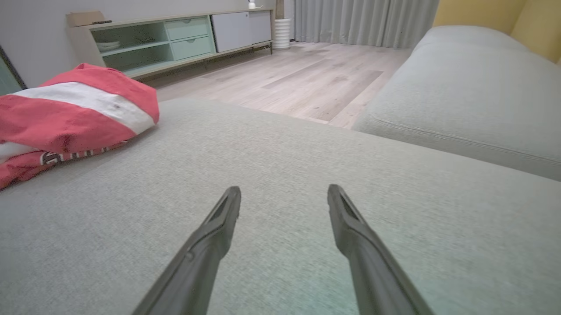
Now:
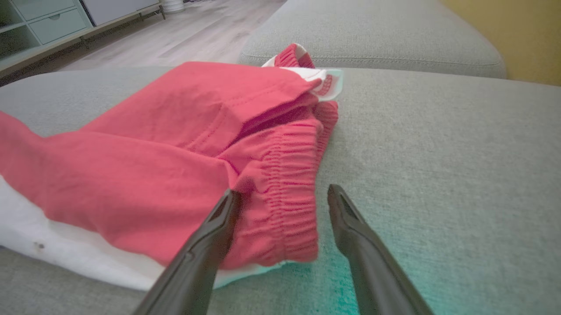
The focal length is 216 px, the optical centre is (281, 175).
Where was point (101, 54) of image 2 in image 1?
[215, 76]
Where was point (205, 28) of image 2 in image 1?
[306, 67]
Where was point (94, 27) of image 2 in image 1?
[217, 53]
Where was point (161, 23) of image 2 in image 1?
[268, 57]
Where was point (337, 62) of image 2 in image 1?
[484, 149]
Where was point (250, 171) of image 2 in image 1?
out of view
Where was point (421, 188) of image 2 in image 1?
out of view
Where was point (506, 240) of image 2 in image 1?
out of view
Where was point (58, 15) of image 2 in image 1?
[193, 39]
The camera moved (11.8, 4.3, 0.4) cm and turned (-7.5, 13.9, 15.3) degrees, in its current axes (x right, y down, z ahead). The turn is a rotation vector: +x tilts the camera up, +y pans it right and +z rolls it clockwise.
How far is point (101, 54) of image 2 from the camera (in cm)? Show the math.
Same point in image 1: (215, 76)
Lens distortion: too large to triangulate
Depth ≈ 165.9 cm
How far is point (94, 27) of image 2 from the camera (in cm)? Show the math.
Same point in image 1: (217, 53)
Lens distortion: too large to triangulate
Depth ≈ 169.2 cm
